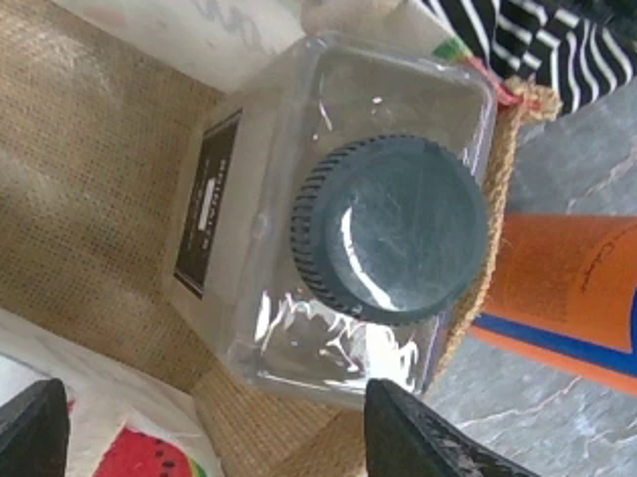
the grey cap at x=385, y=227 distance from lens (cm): 14.1
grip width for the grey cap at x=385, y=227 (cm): 3.6
